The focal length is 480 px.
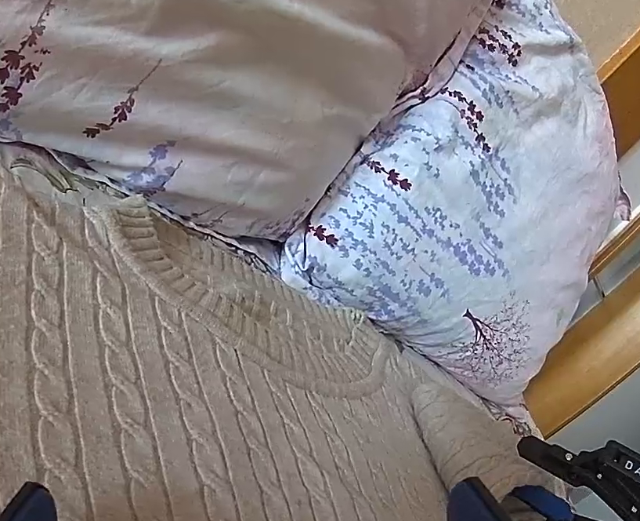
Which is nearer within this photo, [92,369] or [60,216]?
[92,369]

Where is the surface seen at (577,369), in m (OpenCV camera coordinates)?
(0.973, 0.352, 1.582)

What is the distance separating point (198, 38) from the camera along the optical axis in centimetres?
20.5

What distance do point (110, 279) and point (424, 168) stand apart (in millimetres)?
244

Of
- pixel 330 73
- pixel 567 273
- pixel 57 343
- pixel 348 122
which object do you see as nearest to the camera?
pixel 57 343

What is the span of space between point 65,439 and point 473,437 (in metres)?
0.274

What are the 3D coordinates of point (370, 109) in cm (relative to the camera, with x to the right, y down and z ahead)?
(3.6, -10.5, 32.3)

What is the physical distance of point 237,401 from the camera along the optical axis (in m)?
0.194

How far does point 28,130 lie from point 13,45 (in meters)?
0.053

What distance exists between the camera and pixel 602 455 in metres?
0.244

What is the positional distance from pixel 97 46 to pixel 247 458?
0.608 feet

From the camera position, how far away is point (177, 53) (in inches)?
8.02

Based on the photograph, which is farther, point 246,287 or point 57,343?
point 246,287

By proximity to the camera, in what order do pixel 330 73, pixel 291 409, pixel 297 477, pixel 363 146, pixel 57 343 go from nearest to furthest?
1. pixel 57 343
2. pixel 297 477
3. pixel 291 409
4. pixel 330 73
5. pixel 363 146

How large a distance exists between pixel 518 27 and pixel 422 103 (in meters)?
0.138

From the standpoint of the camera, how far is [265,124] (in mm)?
261

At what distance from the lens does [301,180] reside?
0.306 m

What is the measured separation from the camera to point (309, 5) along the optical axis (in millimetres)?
229

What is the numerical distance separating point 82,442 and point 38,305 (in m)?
0.054

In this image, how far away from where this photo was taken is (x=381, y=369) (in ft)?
1.102

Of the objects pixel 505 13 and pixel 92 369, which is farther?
pixel 505 13

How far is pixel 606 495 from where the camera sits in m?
0.247

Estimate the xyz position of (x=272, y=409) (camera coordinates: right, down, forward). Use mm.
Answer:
(-21, 66, 208)
